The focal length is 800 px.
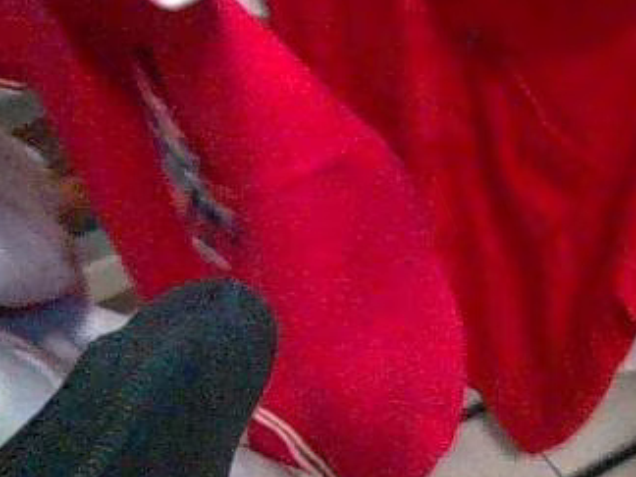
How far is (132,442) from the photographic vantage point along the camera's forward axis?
0.070m

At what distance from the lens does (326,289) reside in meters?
0.316

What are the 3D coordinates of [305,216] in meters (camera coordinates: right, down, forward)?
(-0.004, -0.008, 0.300)

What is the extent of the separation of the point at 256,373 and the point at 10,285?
0.305 m

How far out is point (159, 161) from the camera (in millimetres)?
395

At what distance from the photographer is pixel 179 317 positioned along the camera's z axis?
88mm

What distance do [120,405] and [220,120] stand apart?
0.225 meters

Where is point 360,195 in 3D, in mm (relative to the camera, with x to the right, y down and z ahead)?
(16, -16, 299)

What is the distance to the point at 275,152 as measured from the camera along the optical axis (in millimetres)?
286

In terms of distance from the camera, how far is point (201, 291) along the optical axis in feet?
0.315

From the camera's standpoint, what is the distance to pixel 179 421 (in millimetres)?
78

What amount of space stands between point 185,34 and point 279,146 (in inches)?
1.91

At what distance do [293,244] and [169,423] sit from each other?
23.2 cm

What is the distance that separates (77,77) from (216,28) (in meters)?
0.142

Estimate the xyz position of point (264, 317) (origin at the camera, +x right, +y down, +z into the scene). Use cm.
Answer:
(-0.6, 1.0, 10.1)

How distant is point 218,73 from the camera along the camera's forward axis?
10.94 inches

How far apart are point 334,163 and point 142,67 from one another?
0.326 ft

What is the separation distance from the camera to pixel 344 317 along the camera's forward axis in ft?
1.055
